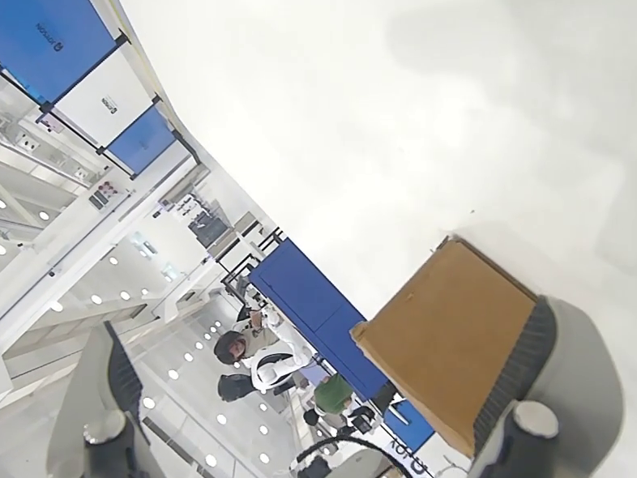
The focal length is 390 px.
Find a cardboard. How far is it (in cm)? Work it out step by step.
Location: (443, 338)
Endpoints: (407, 398), (522, 287)
Apparent size = sqrt((522 - 407)^2 + (398 - 287)^2) = 160 px
Physical size ≈ 8.2 cm
Depth = focal length * physical size / apparent size = 390 * 8.2 / 160 = 20.0 cm
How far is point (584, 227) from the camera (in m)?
0.146
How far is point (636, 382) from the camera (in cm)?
19.1
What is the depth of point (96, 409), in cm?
9.0
